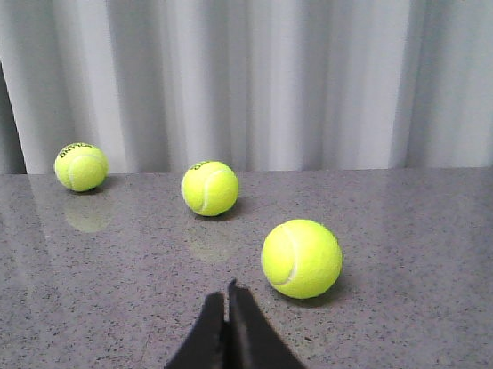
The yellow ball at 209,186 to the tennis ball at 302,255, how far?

180mm

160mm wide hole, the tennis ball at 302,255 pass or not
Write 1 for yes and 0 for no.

1

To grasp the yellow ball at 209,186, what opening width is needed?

68mm

